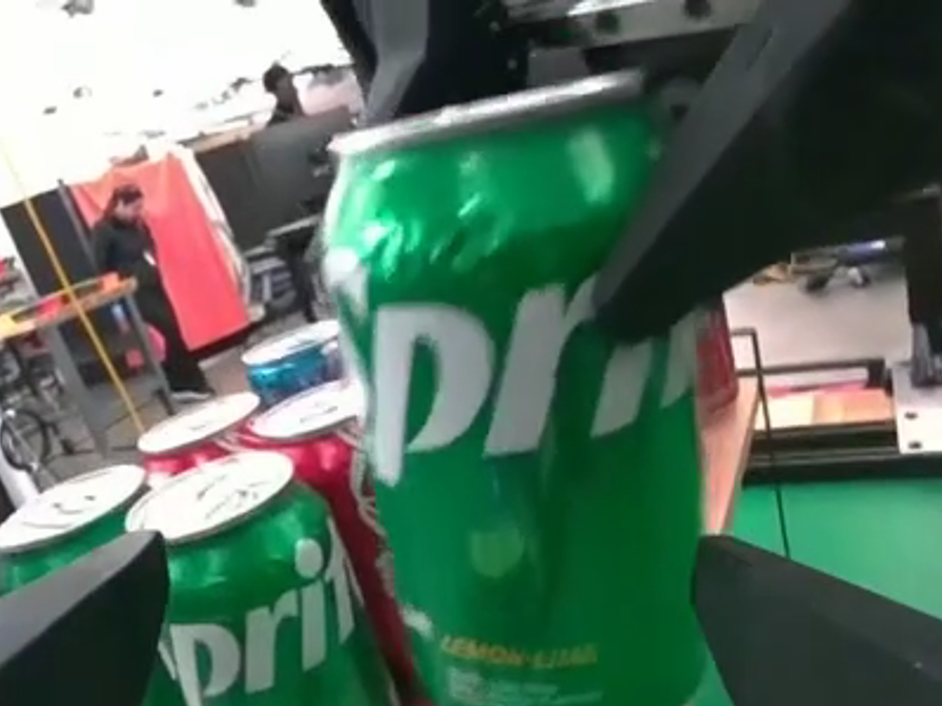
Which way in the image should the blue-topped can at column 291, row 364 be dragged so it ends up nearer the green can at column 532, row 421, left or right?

Right

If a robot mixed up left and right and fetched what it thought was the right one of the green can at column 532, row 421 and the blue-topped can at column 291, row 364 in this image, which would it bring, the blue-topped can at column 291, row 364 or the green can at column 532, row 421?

The blue-topped can

